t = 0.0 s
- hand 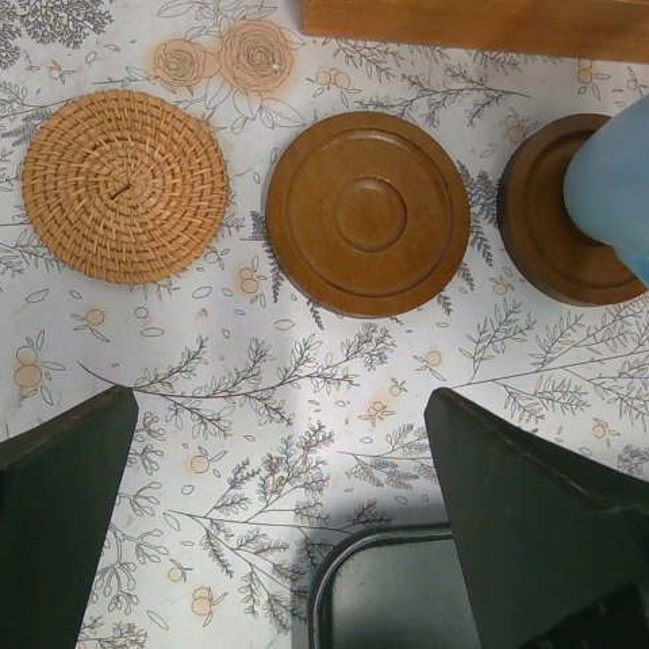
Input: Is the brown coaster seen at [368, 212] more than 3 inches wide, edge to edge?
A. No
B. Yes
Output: B
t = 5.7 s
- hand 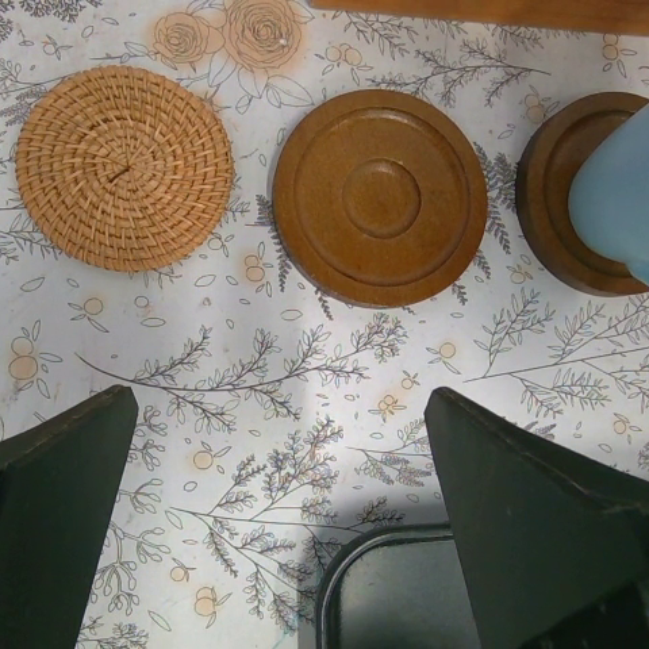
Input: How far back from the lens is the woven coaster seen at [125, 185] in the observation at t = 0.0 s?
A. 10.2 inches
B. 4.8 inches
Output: A
